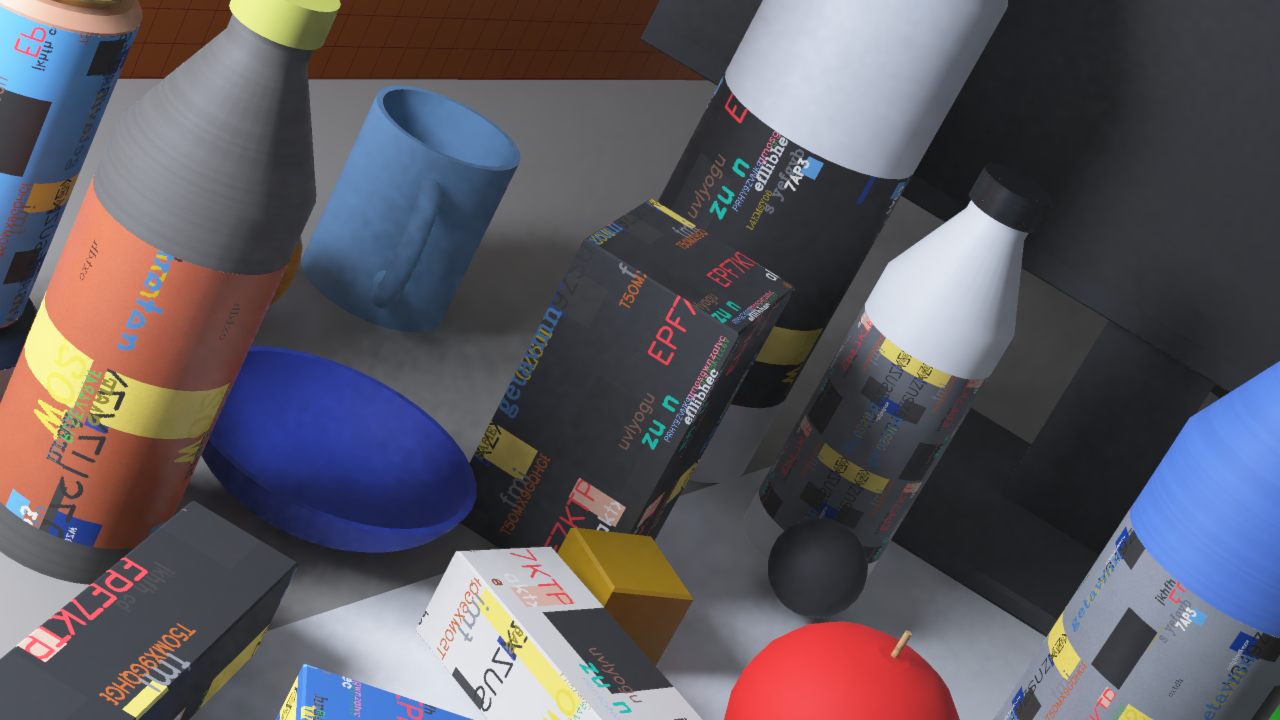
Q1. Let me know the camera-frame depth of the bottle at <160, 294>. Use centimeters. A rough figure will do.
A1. 74

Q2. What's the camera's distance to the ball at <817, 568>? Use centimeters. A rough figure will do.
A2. 97

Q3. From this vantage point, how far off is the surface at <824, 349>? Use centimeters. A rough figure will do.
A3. 124

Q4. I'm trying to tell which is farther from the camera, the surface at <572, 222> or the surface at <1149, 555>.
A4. surface at <572, 222>

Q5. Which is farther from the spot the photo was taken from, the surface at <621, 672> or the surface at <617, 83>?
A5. surface at <617, 83>

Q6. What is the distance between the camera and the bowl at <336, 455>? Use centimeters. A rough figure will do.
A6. 92

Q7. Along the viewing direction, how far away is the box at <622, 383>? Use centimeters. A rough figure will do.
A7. 89

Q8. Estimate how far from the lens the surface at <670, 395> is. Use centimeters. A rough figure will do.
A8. 89

